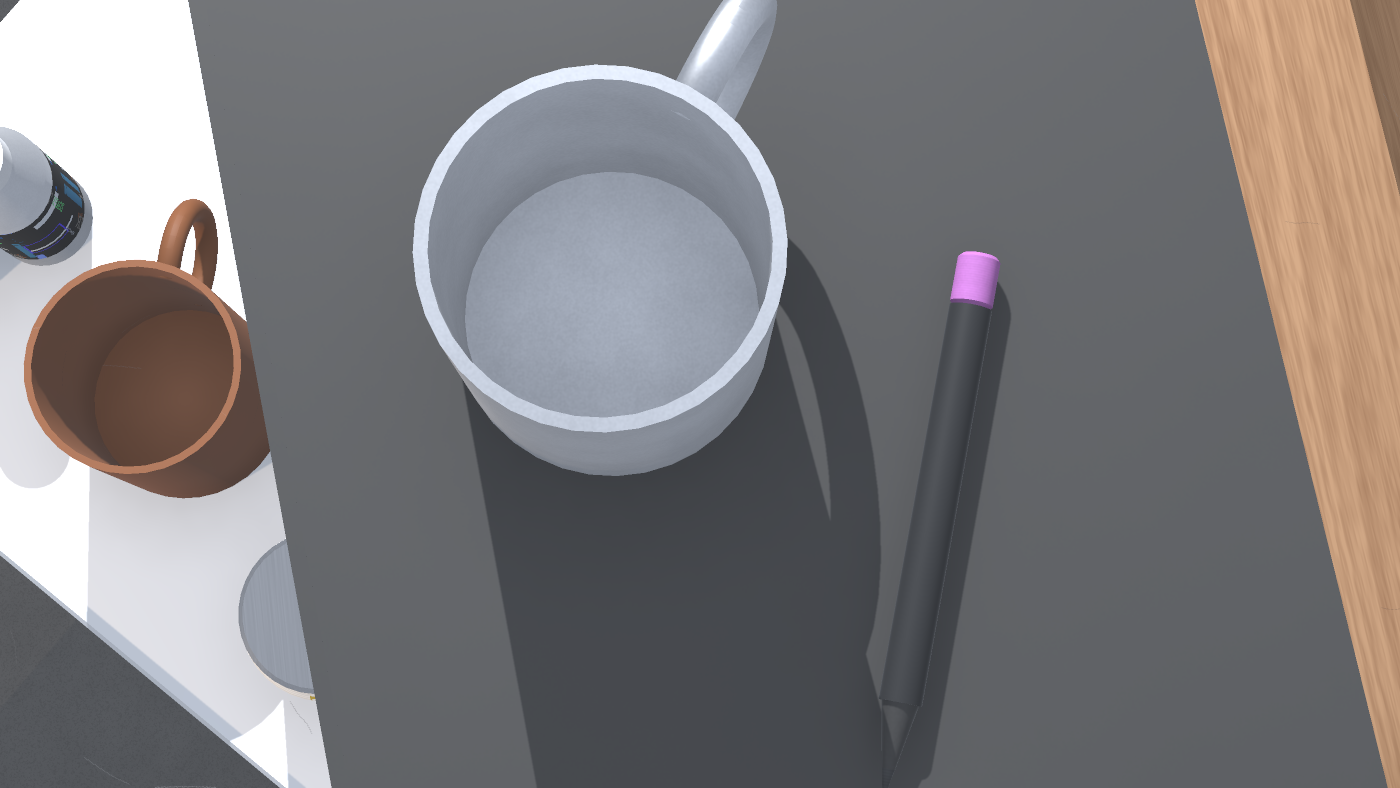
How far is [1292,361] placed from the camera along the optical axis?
0.70 meters

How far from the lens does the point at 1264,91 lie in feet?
2.35

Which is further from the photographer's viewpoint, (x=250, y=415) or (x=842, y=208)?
(x=250, y=415)

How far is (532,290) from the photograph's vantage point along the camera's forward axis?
54.2cm

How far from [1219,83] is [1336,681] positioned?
24.6 cm

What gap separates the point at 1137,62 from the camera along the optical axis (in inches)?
21.87

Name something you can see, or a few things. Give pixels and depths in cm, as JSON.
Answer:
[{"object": "mug", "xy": [150, 370], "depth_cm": 103.2}]

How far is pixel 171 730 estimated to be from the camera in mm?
1945

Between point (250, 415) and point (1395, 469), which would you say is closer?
point (1395, 469)

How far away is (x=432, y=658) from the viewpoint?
21.02 inches

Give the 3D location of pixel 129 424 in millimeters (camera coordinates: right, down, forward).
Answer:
(-258, 14, 1028)

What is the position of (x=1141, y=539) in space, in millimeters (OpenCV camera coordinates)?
(105, 34, 539)

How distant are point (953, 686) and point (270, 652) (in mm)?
442

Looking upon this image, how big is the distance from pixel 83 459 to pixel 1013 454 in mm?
501

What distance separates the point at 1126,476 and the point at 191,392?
59.1 centimetres

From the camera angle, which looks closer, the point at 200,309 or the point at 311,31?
the point at 311,31

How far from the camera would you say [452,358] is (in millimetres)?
458

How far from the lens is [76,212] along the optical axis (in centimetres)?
101.8
